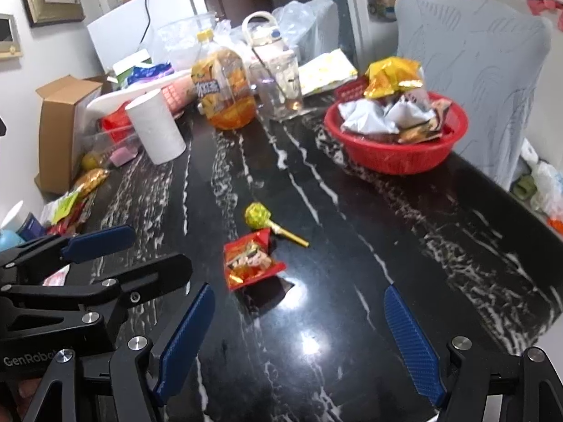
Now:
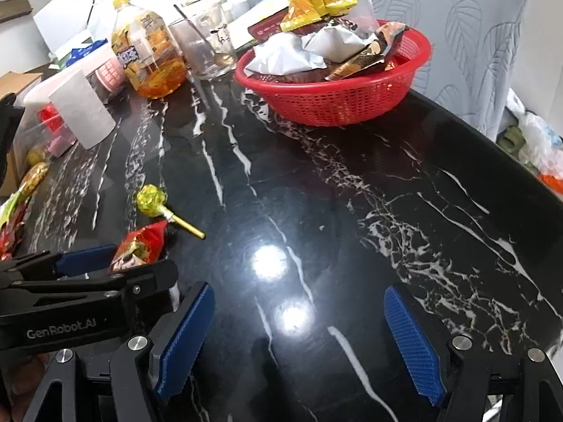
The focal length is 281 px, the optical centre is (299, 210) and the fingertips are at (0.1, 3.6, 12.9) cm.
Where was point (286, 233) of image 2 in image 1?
[373, 246]
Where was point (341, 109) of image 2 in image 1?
[406, 164]
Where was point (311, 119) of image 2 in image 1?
[385, 168]
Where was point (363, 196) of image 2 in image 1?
[421, 224]
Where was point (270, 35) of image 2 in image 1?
[351, 98]
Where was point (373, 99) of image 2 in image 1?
[428, 159]
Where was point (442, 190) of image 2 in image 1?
[472, 222]
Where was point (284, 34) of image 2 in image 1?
[367, 102]
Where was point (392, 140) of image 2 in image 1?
[438, 187]
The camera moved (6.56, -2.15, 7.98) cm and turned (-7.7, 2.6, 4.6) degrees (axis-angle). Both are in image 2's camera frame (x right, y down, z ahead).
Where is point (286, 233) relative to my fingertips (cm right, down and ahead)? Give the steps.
Same point in image 1: (373, 246)
Lens distortion: small
Corrected for the turn = (373, 246) rotated by (7.7, -2.6, -4.6) degrees = (360, 202)
Shift in x = 360 − 286 = 74 px
Pixels from centre = 360 − 299 = 61 px
Depth = (focal length × move right − pixels from centre × move ahead) / shift = (281 × 6.56 − 61 × 7.98) / 74 = (1843.36 − 486.78) / 74 = 1356.58 / 74 = 18.3 cm
Right of the camera = (x − centre x) × depth / focal length = (286 − 299) × 18.3 / 281 = -0.8 cm
Down from the camera = (y − centre y) × depth / focal length = (233 − 210) × 18.3 / 281 = 1.5 cm
Offset = (right, down, depth) − fingertips = (-0.8, 1.5, 18.3) − (0.1, 3.6, 12.9) = (-0.9, -2.1, 5.4) cm
If I closed now, would that point be between the fingertips? no
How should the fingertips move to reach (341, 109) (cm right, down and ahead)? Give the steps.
Same point in image 1: (406, 164)
Lens distortion: too large to triangulate
Estimated depth ≈ 19.6 cm
Right of the camera ≈ 3.1 cm
Down from the camera ≈ -7.5 cm
Offset = (right, down, depth) − fingertips = (3.1, -7.5, 19.6) − (0.1, 3.6, 12.9) = (3.0, -11.1, 6.7) cm
If I closed now, would that point be between the fingertips? no
